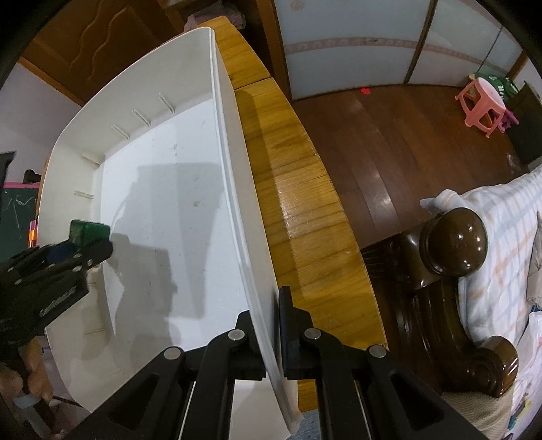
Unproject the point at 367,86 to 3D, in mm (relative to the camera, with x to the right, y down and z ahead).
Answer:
(518, -850, 852)

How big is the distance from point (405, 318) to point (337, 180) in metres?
0.601

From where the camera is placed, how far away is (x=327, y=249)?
15.2cm

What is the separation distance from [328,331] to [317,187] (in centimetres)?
11.2

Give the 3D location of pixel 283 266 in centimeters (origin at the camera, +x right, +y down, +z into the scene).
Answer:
(0.7, 2.0, 15.6)

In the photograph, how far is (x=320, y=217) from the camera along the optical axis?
156 millimetres

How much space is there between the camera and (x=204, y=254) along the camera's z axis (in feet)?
0.539

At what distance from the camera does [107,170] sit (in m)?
0.205

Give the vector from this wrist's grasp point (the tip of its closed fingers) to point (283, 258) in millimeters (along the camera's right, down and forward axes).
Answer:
(6, -22, 27)

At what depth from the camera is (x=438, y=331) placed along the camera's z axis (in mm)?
331

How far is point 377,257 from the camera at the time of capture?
493 mm

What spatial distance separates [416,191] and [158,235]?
3.225 feet

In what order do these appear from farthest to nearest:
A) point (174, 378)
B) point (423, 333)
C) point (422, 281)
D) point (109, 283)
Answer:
point (423, 333), point (422, 281), point (109, 283), point (174, 378)

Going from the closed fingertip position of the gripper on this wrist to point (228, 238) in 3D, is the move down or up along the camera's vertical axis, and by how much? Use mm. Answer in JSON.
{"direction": "up", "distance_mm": 37}

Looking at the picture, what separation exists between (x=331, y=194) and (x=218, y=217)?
9.2cm

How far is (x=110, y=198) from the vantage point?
19.6 centimetres

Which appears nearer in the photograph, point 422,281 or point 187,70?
point 187,70

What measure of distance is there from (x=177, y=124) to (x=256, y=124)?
95 mm

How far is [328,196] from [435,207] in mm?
325

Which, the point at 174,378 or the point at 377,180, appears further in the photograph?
the point at 377,180

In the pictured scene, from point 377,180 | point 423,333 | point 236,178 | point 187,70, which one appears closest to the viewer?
point 236,178

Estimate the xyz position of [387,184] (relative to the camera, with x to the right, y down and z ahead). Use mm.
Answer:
(492, -237, 797)

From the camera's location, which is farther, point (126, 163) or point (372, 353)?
point (126, 163)

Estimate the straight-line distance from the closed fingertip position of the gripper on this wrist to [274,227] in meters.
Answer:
0.055

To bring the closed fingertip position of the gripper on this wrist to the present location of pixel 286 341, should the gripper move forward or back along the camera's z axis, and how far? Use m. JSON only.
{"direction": "back", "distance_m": 0.054}

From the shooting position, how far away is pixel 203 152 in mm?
177

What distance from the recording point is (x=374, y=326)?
0.455 feet
